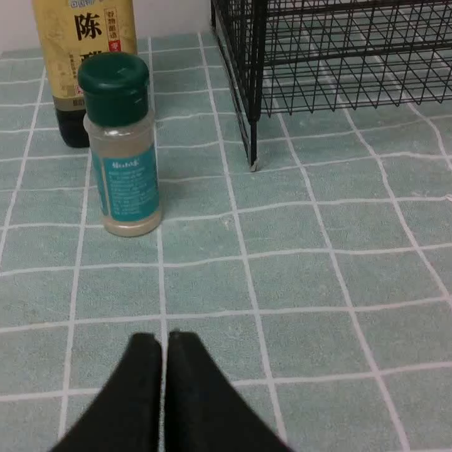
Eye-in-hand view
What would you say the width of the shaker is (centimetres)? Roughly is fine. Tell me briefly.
4 cm or so.
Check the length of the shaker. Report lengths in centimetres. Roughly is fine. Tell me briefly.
around 11 cm
